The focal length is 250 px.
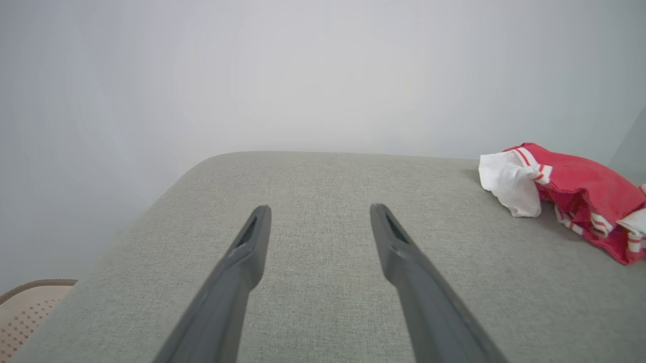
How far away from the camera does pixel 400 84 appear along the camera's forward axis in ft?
1.79

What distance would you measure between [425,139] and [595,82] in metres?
0.40

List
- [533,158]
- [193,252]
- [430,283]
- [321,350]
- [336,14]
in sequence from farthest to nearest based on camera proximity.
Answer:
[336,14] → [533,158] → [193,252] → [321,350] → [430,283]

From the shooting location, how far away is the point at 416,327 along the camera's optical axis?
66 millimetres

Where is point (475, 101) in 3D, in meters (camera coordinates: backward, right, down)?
(-0.562, 0.351, -0.167)

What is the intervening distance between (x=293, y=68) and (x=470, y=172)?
0.40m

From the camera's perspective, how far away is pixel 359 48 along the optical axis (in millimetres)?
513

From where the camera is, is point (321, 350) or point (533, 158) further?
point (533, 158)

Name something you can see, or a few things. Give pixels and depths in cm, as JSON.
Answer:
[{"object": "garment", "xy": [580, 187], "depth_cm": 24.4}]

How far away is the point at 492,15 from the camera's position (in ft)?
1.57

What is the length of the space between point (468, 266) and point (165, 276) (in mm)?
309

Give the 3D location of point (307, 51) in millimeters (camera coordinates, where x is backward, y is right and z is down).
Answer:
(-518, -29, -257)

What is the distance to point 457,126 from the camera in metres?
0.59

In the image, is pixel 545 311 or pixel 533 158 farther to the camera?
pixel 533 158

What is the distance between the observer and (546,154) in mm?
344

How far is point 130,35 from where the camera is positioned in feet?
1.72

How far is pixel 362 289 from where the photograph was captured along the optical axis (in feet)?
0.77

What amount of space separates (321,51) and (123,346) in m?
0.54
